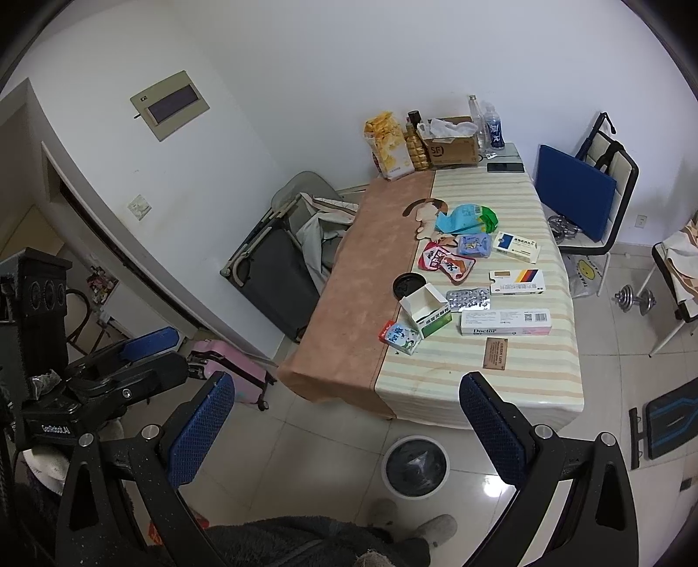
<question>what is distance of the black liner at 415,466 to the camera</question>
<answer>The camera is 0.908 m from the black liner at 415,466.</answer>
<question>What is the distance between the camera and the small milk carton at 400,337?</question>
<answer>0.582 m.</answer>
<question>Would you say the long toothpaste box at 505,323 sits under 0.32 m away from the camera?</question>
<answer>No</answer>
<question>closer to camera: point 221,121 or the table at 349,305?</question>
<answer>I'd say the table at 349,305.</answer>
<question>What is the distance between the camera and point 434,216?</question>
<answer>0.785 m or so.</answer>
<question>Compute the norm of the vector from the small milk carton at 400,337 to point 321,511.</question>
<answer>It comes to 0.966 m.</answer>
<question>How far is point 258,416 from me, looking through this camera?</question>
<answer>Around 1.373 m.</answer>
